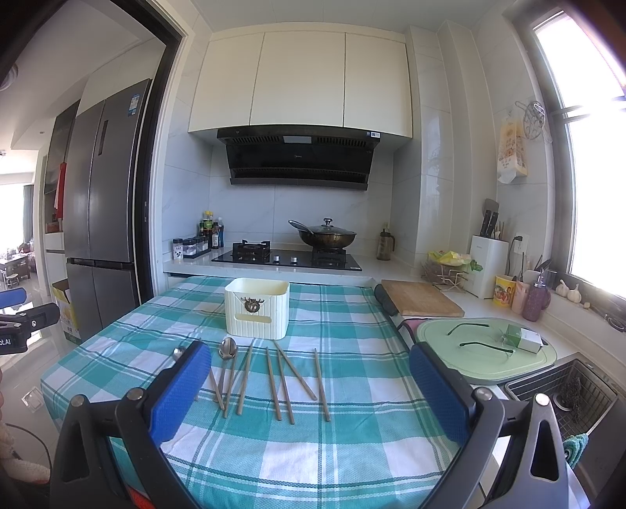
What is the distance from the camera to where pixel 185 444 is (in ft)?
0.825

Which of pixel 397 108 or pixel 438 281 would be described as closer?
pixel 438 281

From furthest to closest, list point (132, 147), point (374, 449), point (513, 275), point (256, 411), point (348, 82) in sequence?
point (348, 82) > point (132, 147) > point (513, 275) > point (256, 411) > point (374, 449)

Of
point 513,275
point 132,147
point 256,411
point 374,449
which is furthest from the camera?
point 132,147

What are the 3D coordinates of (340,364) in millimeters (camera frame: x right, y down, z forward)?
(71, 212, 512)

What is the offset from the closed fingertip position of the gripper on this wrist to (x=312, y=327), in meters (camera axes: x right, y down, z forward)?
(0.008, 0.127, 0.561)

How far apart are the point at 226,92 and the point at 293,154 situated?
22.47 inches

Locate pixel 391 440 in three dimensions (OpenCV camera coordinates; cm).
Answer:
(13.0, 26.7, 29.3)

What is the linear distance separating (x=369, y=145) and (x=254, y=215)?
879 mm

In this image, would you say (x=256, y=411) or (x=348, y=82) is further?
(x=348, y=82)

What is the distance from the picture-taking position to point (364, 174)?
4.466ft

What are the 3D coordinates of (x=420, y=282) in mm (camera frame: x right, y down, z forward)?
(462, 50, 919)

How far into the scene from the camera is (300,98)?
104.4 centimetres

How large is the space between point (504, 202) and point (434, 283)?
1.676 feet

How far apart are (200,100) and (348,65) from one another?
879mm

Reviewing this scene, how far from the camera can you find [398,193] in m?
1.383

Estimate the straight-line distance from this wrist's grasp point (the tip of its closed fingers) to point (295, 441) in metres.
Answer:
0.279

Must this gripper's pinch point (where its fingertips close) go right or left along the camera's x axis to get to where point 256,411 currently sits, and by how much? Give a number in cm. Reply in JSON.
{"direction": "left", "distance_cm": 9.0}

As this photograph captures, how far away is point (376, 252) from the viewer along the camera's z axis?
5.242 feet

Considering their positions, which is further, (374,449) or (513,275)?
(513,275)

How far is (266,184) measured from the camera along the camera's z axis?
1.527 metres

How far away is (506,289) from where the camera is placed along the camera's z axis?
69.4 cm

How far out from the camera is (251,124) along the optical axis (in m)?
1.088

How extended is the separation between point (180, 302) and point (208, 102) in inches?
44.42

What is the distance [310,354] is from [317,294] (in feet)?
1.425

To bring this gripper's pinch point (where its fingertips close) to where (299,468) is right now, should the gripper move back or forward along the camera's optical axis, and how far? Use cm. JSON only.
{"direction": "forward", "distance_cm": 11.8}

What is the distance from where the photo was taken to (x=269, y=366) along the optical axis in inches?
19.16
